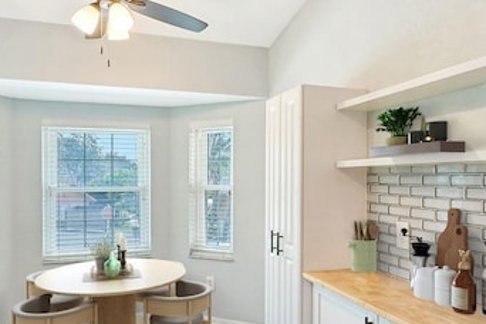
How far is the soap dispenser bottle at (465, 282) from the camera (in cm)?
169.5
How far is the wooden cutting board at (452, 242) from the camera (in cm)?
192.0
